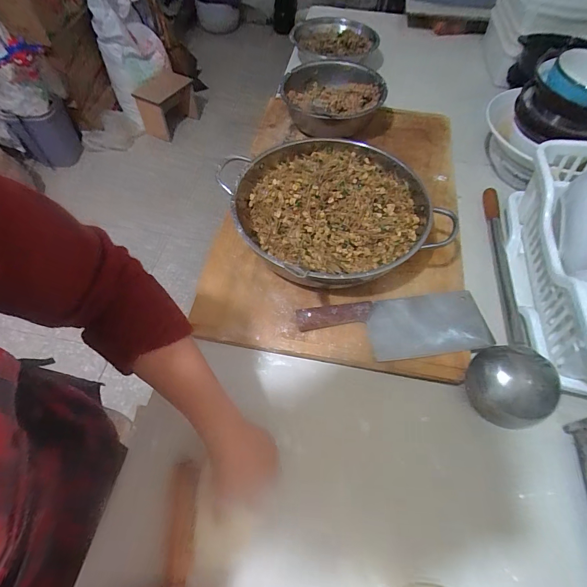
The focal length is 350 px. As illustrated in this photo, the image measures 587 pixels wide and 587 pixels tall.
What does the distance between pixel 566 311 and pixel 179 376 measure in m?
0.513

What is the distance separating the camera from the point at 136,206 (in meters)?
1.985

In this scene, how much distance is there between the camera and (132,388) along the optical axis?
129.9 cm

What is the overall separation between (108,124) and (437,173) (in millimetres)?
2108

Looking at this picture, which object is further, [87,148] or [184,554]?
[87,148]

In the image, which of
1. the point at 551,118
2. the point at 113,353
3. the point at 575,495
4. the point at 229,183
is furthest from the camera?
the point at 551,118

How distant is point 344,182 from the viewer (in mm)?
612

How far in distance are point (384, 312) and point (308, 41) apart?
3.081 ft

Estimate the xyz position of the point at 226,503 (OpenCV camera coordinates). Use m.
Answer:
(-0.078, 0.245, 0.408)

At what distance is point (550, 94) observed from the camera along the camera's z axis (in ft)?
2.213

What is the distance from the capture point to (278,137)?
0.861 m

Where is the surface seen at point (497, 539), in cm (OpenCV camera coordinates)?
(24.0, 28.9, 41.0)

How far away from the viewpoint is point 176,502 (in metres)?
0.414

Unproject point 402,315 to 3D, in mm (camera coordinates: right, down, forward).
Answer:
(167, 34, 536)

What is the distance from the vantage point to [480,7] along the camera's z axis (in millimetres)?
1079

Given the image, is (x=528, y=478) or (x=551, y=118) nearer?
(x=528, y=478)

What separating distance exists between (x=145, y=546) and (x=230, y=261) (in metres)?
0.406

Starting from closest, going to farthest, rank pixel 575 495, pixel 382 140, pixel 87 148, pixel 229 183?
pixel 575 495, pixel 229 183, pixel 382 140, pixel 87 148

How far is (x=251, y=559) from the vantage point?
0.395m

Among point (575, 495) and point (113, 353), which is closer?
point (113, 353)

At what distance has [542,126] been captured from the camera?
716 millimetres

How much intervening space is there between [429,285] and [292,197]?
0.952ft

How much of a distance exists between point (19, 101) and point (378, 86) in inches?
73.48
